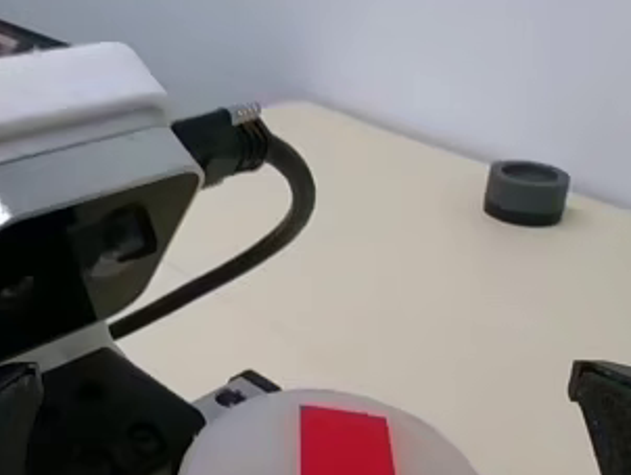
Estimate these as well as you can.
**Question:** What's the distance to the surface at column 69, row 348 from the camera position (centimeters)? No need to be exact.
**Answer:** 16 centimeters.

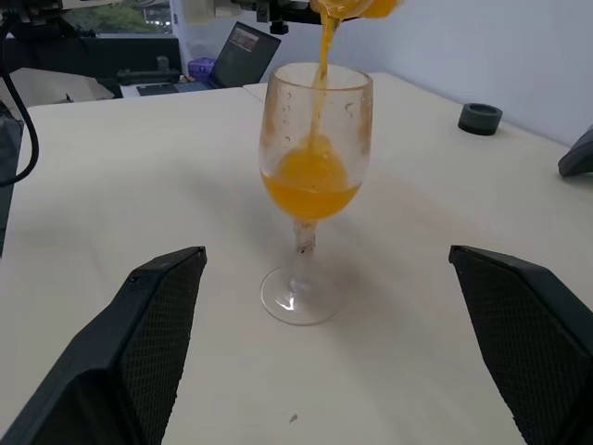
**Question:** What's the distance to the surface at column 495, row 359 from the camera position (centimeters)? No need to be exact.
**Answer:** 8 centimeters.

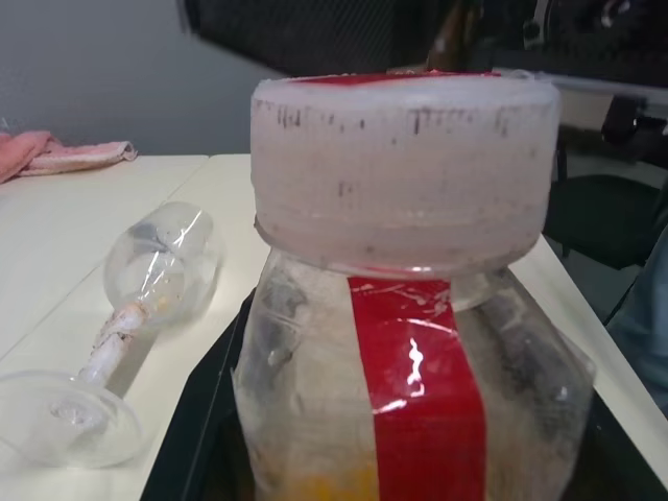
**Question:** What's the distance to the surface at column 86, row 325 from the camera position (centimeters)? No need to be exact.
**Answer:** 30 centimeters.

